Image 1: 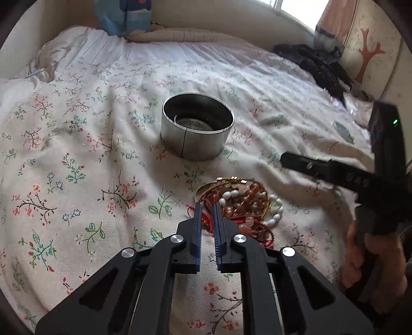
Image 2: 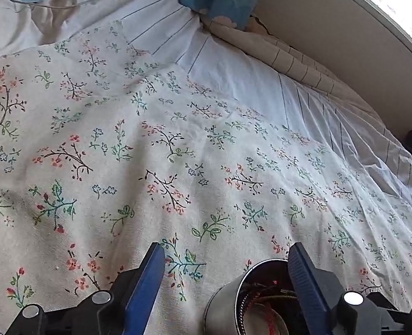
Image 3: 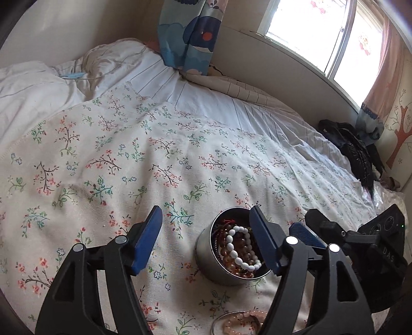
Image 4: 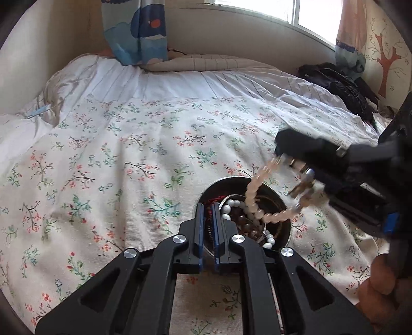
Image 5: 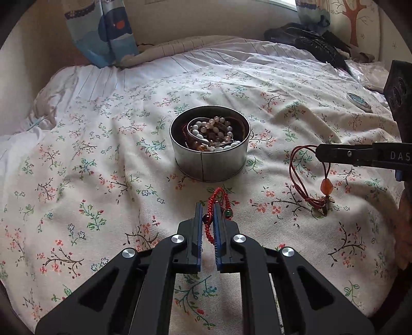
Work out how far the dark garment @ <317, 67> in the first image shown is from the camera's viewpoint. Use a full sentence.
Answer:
The dark garment @ <317, 67> in the first image shown sits about 66.8 cm away.
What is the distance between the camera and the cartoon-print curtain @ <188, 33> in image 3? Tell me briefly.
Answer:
Close to 58.7 cm.
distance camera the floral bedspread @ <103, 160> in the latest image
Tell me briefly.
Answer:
22.8 cm, roughly.
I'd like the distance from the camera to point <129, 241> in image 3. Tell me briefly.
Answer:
7.1 cm or so.
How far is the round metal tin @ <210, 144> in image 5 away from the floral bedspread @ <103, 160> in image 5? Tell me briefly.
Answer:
My estimate is 18.4 cm.
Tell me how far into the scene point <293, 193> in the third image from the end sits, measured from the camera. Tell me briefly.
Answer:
Looks like 30.0 cm.
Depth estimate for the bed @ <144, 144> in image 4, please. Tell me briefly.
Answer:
The depth is 26.5 cm.
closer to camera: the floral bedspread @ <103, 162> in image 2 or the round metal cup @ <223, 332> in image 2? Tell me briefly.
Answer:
The round metal cup.
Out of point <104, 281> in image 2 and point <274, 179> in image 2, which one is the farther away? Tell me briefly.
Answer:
The more distant is point <274, 179> in image 2.
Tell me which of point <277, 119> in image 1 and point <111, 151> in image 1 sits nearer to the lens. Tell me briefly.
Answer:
Point <111, 151> in image 1, it seems.
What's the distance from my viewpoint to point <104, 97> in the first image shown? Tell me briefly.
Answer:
It's roughly 27.3 cm from the lens.
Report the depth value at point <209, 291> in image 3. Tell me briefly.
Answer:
It's roughly 14.6 cm from the lens.
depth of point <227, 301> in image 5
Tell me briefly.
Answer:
I'd estimate 8.2 cm.
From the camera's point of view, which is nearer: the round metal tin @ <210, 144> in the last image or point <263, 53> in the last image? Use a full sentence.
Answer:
I'd say the round metal tin @ <210, 144> in the last image.
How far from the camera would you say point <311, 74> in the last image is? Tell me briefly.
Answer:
It's about 43.3 cm away.
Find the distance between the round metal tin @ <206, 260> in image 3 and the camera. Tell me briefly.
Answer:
Somewhere near 15.4 cm.
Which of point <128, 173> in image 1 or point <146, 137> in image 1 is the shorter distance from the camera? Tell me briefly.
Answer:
Looks like point <128, 173> in image 1.
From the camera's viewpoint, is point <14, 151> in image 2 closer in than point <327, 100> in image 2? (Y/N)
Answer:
Y.
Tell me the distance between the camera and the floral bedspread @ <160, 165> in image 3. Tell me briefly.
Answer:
26.0 cm.
